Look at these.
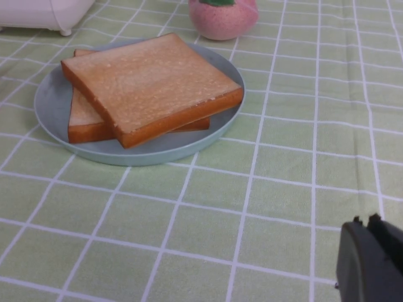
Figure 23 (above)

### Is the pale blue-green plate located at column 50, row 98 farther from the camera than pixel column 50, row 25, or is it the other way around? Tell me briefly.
Pixel column 50, row 25 is farther.

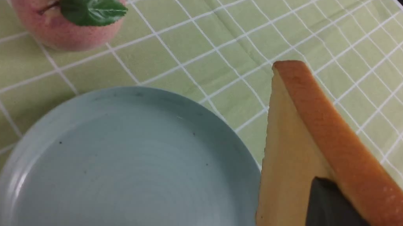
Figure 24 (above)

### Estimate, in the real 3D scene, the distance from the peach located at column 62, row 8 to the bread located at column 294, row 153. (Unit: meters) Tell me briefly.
0.188 metres

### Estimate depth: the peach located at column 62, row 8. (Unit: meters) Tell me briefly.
I'd estimate 0.245 metres.

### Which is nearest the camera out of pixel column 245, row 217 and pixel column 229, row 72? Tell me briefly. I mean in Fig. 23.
Pixel column 245, row 217 is closer.

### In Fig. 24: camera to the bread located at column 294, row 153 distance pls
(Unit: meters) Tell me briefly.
I'd say 0.143 metres.

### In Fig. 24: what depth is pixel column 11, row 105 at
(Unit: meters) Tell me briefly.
Close to 0.254 metres.

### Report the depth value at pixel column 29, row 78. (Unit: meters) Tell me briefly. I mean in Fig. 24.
I'd estimate 0.268 metres.

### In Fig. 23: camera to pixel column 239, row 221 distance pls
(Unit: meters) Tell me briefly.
Its depth is about 0.264 metres.

